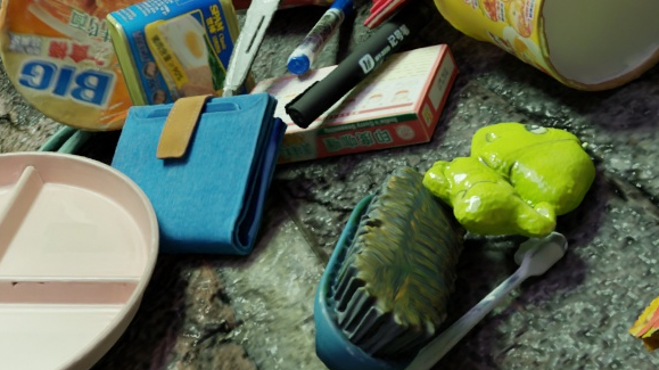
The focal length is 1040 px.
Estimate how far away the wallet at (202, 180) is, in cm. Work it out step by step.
Opposite edges: (111, 164), (275, 164)
Actual span ≈ 10.7 cm
Span in pixels = 275 - 111 = 164 px
Depth = focal length * actual span / span in pixels = 1040 * 10.7 / 164 = 67.9 cm
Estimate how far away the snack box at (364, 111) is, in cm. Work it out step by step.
Opposite edges: (254, 92), (451, 52)
Actual span ≈ 13.6 cm
Span in pixels = sqrt((451 - 254)^2 + (92 - 52)^2) = 201 px
Depth = focal length * actual span / span in pixels = 1040 * 13.6 / 201 = 70.4 cm
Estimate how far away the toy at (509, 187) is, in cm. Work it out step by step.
Opposite edges: (423, 179), (594, 179)
Actual span ≈ 8.8 cm
Span in pixels = 594 - 423 = 171 px
Depth = focal length * actual span / span in pixels = 1040 * 8.8 / 171 = 53.5 cm
